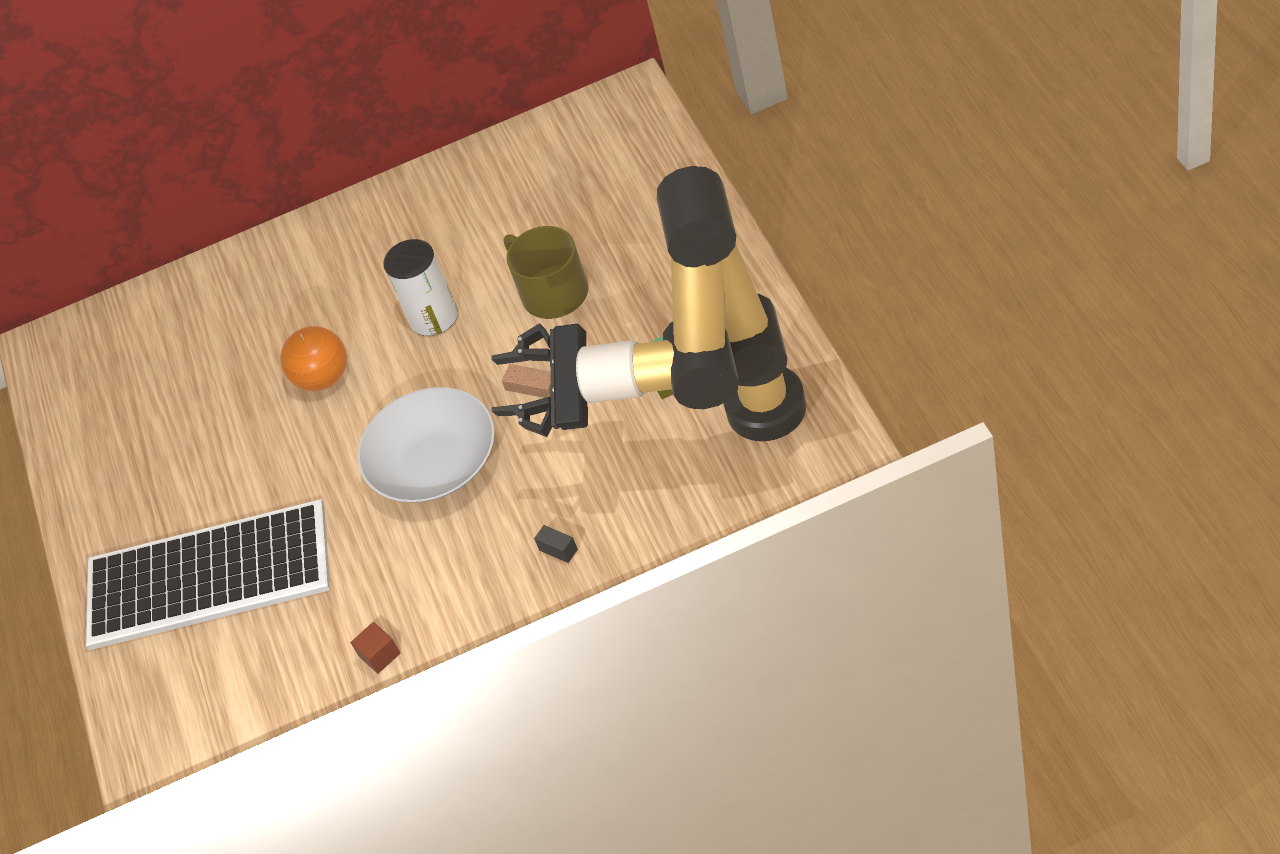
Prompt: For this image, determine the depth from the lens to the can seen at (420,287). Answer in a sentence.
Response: Its depth is about 2.46 meters.

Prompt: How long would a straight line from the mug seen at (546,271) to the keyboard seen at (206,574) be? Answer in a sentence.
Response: I'd say 0.59 meters.

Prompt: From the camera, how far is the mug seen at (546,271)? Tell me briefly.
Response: Roughly 2.56 meters.

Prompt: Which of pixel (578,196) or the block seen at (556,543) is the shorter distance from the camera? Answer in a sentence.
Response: That's the block seen at (556,543).

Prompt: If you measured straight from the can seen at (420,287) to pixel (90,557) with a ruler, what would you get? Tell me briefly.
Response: 0.53 meters

